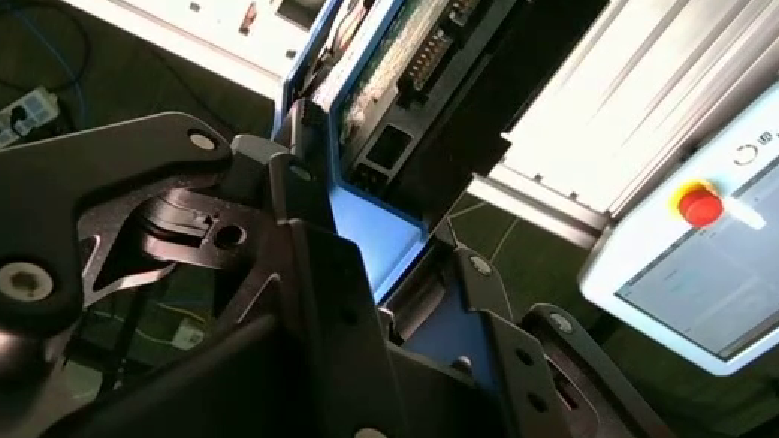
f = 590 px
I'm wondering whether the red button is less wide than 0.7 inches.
no
